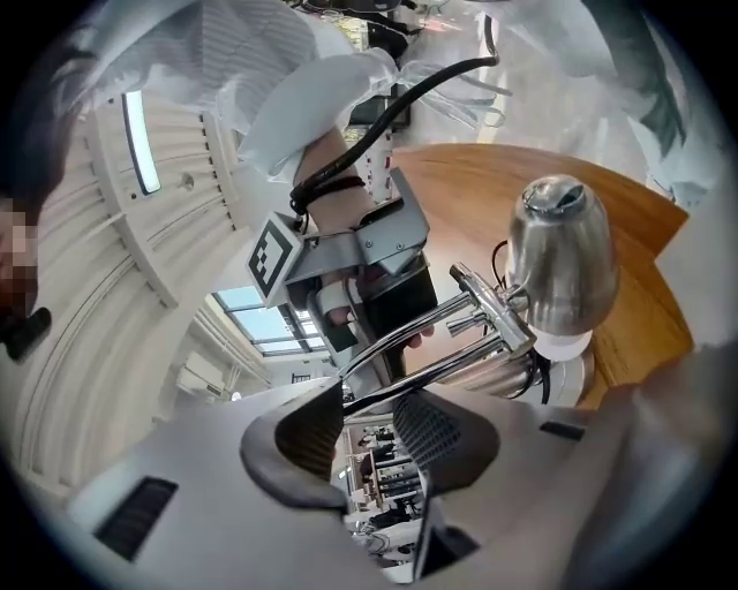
**Question:** Give me the depth of the spot at pixel (x=238, y=310). Answer in m. Number only.
**Answer:** 4.31

**Question:** From where this photo was taken, how far away is the spot at pixel (x=261, y=316) (m)? Number only.
**Answer:** 4.61

**Question:** Find which of the spot at pixel (x=382, y=156) and the spot at pixel (x=231, y=324) lies farther from the camera.
**Answer:** spot at pixel (x=231, y=324)

**Question:** How far away does the spot at pixel (x=300, y=328) sit from the point where this was shot (m)? Number only.
**Answer:** 5.15

**Question:** Say the depth of the spot at pixel (x=221, y=373). Answer in m. Number only.
**Answer:** 4.23

**Question:** How far would I have to move to get from the spot at pixel (x=240, y=214) to the spot at pixel (x=261, y=316) in a straight line (m)? Number only.
**Answer:** 3.07

**Question:** Next, the distance between the spot at pixel (x=300, y=328) and the spot at pixel (x=231, y=324). Answer in m. Number only.
**Answer:** 2.22

